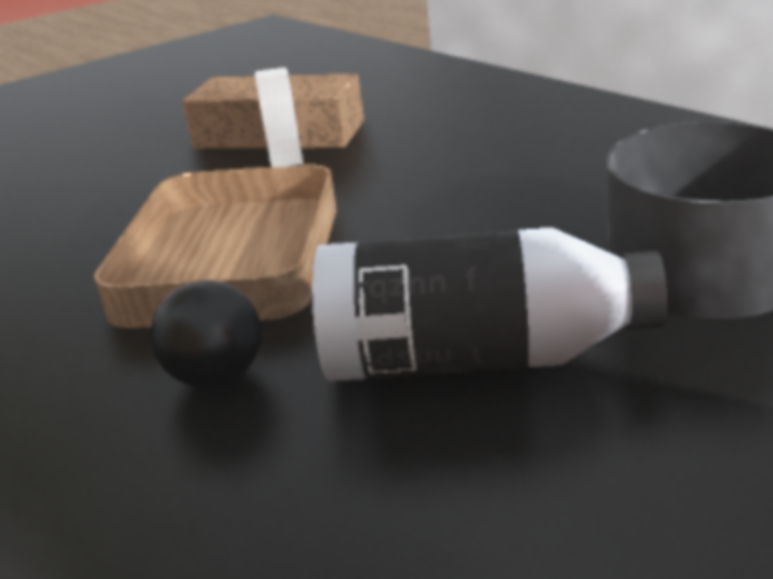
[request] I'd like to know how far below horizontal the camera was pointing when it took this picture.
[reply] Approx. 29 degrees
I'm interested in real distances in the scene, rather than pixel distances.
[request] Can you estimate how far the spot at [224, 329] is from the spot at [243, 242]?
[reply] Approx. 14.1 cm
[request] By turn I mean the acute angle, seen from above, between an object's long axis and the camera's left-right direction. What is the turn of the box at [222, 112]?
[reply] Approx. 13 degrees
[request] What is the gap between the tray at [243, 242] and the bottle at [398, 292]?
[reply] Approx. 3.1 cm
